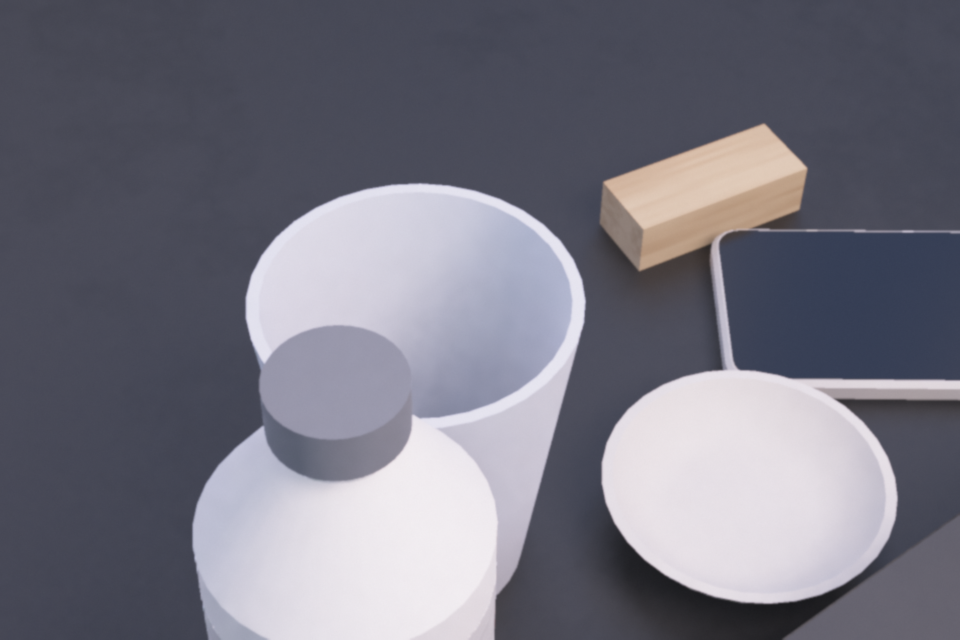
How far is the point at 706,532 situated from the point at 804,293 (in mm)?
99

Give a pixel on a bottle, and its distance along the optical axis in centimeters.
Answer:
(345,508), 36.1 centimeters

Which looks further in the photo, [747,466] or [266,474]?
[747,466]

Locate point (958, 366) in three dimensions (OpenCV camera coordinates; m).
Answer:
(0.147, 0.014, 0.556)

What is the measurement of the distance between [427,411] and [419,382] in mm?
11

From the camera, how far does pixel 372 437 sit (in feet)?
1.144

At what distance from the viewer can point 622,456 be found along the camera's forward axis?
0.522 meters

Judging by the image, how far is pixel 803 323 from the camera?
0.568 meters

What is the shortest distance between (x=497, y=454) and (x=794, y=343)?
0.157m

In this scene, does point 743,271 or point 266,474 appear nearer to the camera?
point 266,474

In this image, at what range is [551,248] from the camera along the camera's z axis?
0.460 m

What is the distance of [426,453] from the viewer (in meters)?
0.374

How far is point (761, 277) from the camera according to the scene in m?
0.581

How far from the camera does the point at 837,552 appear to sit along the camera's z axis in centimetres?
50.8

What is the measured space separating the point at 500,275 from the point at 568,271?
0.032 metres

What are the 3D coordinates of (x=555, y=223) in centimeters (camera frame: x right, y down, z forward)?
(2.5, -3.3, 60.9)

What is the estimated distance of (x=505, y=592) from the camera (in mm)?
507

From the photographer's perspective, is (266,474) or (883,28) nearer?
(266,474)

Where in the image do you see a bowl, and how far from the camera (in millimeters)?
(749, 486), 528 millimeters
